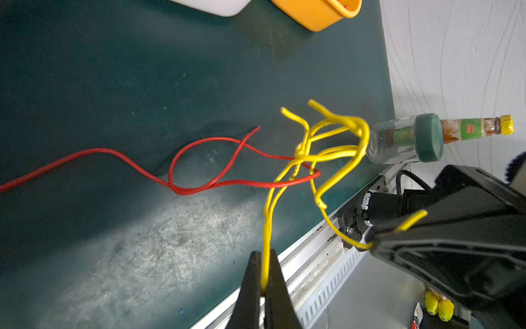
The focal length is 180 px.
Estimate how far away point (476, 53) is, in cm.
41.3
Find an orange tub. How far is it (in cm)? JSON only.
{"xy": [315, 14], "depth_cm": 25.7}
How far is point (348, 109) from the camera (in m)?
0.366
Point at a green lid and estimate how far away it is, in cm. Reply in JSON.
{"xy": [428, 126], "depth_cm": 31.2}
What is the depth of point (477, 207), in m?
0.115
